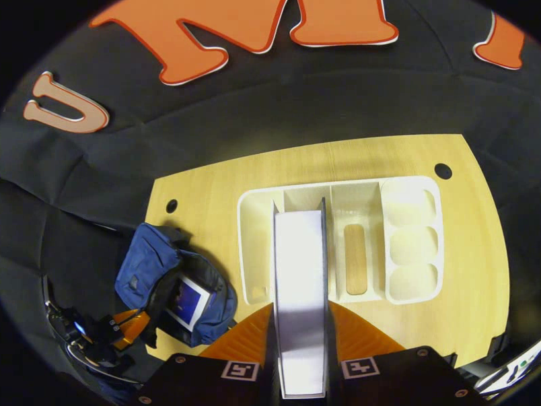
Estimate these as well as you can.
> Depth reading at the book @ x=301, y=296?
10.3 centimeters
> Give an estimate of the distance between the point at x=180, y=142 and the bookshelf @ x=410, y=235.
57.0 centimeters
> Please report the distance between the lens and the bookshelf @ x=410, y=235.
29.1 centimeters
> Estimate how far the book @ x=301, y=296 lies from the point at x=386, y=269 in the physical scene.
25.3 centimeters
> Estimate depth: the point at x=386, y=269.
28.6 centimeters
